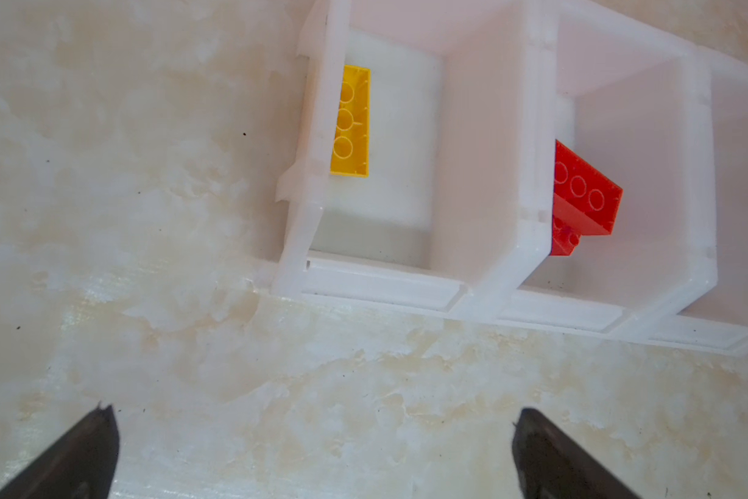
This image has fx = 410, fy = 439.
Camera's view: is rightward or leftward the way to push the yellow lego at 349,149 so it ends up touching the red lego at 588,195? Answer: rightward
Reading the scene left to right like a line of text, which comes first, the yellow lego at 349,149 or the red lego at 588,195? Answer: the yellow lego
